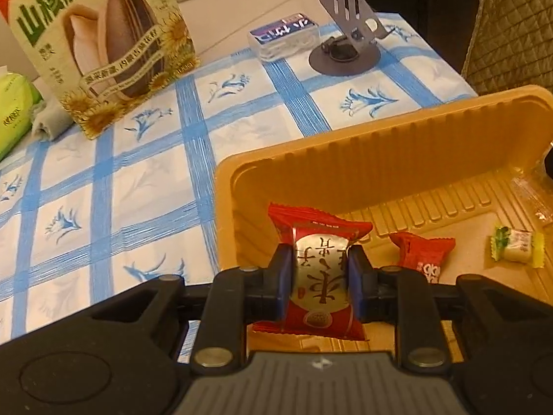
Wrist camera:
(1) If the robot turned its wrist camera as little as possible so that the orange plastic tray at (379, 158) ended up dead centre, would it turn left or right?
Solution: Right.
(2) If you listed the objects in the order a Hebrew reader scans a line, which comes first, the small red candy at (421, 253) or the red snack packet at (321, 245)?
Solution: The small red candy.
